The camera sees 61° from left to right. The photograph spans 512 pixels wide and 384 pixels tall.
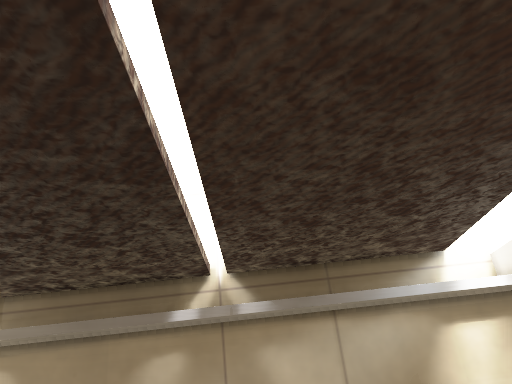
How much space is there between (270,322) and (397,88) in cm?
117.2

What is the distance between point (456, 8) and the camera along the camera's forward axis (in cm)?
66.1

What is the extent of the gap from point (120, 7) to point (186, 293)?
1756mm

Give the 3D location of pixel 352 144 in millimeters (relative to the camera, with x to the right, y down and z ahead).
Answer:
(220, -109, 987)

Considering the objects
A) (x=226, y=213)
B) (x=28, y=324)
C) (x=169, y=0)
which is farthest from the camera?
(x=28, y=324)

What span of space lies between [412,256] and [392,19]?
1.364 meters

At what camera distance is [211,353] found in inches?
65.98

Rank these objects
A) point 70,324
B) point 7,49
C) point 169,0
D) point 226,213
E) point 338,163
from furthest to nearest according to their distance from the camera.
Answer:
1. point 70,324
2. point 226,213
3. point 338,163
4. point 7,49
5. point 169,0

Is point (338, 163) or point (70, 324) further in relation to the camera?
point (70, 324)

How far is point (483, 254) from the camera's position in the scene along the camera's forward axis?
1834 mm

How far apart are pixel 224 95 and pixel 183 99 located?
0.245ft

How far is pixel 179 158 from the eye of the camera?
2.070 metres

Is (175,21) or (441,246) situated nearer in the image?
(175,21)

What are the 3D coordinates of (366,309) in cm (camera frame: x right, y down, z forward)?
(44.5, 47.3, 174.0)

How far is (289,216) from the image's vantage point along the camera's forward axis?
132.8cm

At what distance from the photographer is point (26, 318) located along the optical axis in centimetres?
174.7

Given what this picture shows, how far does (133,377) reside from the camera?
1.642m

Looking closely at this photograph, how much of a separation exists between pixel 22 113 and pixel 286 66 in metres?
0.477

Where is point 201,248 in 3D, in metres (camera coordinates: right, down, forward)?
(-0.198, 0.205, 1.567)

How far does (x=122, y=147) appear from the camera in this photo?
0.902 meters

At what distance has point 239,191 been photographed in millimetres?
1140

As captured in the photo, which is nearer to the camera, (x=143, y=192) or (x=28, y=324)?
(x=143, y=192)

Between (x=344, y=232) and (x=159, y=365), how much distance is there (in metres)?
0.872
